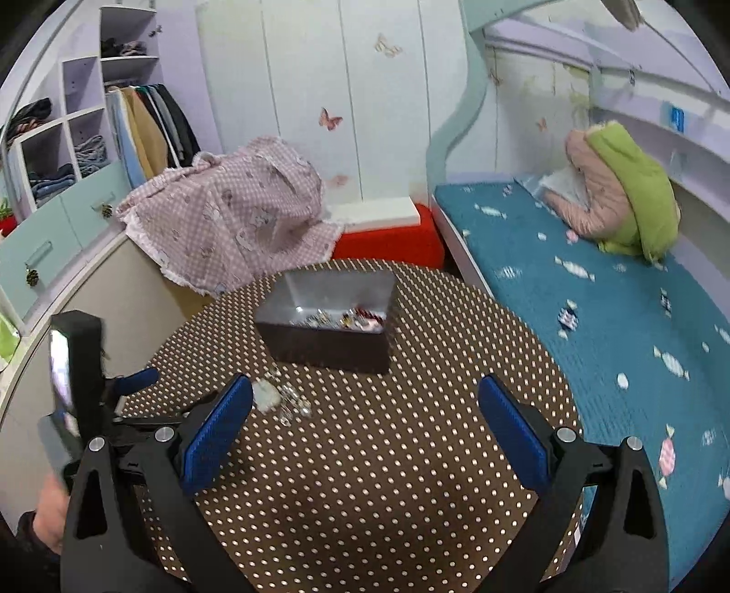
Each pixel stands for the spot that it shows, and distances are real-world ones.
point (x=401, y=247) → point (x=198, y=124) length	129 centimetres.
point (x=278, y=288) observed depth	33 centimetres.
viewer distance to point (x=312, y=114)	122 centimetres.
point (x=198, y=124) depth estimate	110 centimetres.
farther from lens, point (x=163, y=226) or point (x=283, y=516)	Point (x=163, y=226).
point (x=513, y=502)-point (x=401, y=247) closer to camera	Point (x=513, y=502).
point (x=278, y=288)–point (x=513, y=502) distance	34 centimetres.
